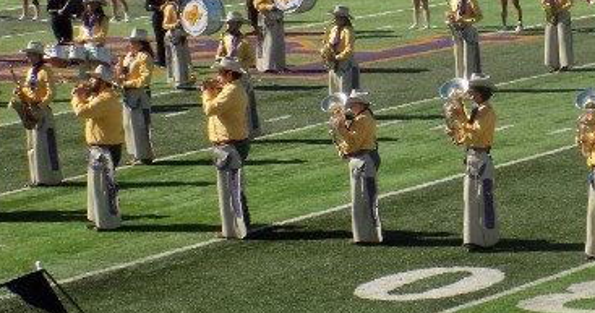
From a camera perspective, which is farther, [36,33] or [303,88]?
[36,33]

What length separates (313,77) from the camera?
39.8m

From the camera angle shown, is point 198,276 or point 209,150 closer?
point 198,276

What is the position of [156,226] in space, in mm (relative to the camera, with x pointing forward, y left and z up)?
(27904, 1555, -769)

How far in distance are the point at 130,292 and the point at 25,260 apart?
88.5 inches

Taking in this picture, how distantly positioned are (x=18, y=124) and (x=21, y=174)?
4385 millimetres

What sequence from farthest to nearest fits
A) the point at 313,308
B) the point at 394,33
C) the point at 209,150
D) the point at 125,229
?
1. the point at 394,33
2. the point at 209,150
3. the point at 125,229
4. the point at 313,308

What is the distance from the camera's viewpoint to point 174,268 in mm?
25549

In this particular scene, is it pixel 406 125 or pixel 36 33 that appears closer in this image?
pixel 406 125

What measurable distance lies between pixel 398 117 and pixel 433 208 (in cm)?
725

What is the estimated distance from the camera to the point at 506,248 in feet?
84.0

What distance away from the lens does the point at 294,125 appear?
34858mm

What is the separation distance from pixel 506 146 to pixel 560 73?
743 centimetres

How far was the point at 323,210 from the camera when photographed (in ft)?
92.7

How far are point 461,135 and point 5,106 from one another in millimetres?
14798

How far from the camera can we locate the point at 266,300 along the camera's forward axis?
23.8 meters

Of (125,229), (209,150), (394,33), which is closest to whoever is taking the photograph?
(125,229)

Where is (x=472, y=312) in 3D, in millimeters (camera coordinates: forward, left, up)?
(22861, -1592, -1416)

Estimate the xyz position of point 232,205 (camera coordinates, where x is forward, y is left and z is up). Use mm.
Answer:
(26696, 685, -514)

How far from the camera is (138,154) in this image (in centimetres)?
3246

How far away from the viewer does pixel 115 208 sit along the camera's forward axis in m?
27.9

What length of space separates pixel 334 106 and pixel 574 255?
297 centimetres

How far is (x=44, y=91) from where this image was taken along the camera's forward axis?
30.6 metres
